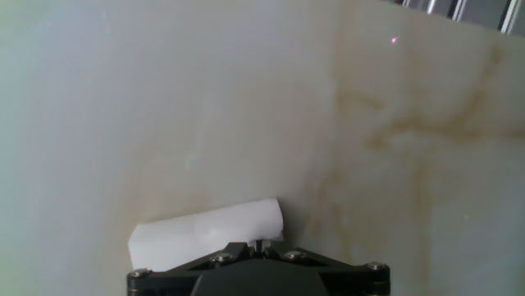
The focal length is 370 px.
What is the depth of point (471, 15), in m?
0.262
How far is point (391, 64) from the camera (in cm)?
26.2
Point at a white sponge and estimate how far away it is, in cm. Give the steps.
Location: (170, 242)
Opposite edges: (130, 252), (282, 221)
Apparent size = √((282 - 130)² + (252 - 221)²) = 155 px
Real size ≈ 9.5 cm
Depth = focal length · real size / apparent size = 370 · 9.5 / 155 = 22.7 cm
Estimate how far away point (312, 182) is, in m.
0.270
